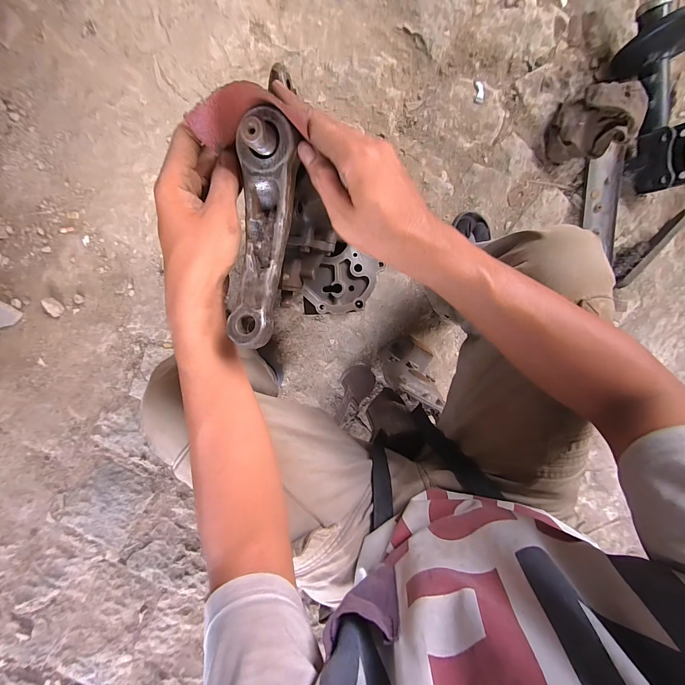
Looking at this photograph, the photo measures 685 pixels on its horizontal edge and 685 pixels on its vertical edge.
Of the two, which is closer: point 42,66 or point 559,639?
point 559,639

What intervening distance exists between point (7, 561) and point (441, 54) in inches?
63.49

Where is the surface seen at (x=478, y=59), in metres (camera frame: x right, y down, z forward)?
(0.308, -0.641, 0.724)

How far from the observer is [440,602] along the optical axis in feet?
0.797

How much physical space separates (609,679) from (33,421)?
3.582 ft

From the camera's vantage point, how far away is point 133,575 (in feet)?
2.723

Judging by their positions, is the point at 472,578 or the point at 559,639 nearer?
the point at 559,639

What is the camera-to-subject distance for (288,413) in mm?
386

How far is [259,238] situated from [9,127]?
87.2 centimetres

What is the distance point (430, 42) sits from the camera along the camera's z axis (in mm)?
703

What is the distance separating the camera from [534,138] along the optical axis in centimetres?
75.1

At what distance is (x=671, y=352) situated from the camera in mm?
847

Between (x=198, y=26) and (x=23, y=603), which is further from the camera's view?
(x=23, y=603)

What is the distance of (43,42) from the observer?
669 millimetres

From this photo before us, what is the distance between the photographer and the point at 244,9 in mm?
697

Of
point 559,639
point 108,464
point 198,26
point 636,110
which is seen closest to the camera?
point 559,639

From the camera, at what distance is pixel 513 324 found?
26.6 centimetres

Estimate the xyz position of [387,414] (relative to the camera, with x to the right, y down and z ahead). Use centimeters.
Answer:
(8.2, 13.2, 58.4)

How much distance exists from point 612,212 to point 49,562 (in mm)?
1638

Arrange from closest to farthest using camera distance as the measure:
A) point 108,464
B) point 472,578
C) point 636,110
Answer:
1. point 472,578
2. point 636,110
3. point 108,464

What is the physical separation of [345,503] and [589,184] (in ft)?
2.917

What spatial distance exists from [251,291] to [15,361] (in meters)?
0.891

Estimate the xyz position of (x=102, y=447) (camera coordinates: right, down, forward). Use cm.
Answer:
(-59.6, 26.0, 79.4)
